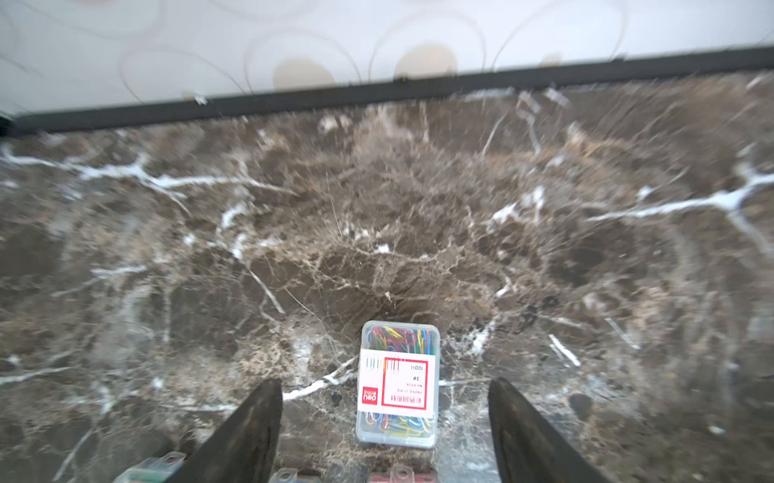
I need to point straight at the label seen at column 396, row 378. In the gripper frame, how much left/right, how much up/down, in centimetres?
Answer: Move the gripper 1 centimetre to the right and 6 centimetres down.
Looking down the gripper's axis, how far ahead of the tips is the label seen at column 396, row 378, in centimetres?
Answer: 5 centimetres or so.
